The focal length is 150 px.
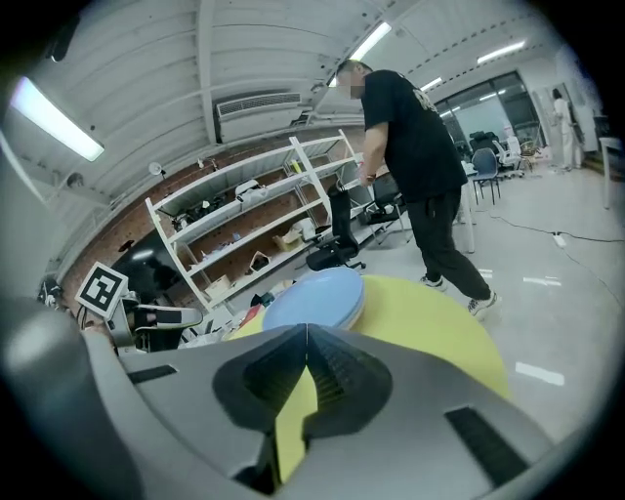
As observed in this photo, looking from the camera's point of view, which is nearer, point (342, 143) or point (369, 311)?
point (369, 311)

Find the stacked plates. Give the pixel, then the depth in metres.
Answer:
(315, 299), 0.380 metres

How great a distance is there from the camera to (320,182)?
8.477 ft

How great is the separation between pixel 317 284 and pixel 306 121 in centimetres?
330.0

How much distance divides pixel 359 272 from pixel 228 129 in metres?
2.661

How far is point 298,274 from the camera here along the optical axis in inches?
89.11

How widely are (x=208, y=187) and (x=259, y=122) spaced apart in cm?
129.6

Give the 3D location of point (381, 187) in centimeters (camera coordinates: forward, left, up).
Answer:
(196.1, -108.8, 98.4)

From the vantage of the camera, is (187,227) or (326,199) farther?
(326,199)

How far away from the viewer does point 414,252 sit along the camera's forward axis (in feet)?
4.938

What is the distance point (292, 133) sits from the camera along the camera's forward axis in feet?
7.842

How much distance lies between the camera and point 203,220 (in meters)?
1.375

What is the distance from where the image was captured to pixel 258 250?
7.324ft

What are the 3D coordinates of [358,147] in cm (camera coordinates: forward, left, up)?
(307.1, -124.5, 261.3)

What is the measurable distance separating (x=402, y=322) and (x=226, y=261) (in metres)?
2.300

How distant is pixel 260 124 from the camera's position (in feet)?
5.940

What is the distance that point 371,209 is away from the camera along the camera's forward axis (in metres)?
2.473

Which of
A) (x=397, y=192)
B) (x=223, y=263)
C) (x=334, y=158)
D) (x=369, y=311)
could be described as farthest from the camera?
(x=334, y=158)
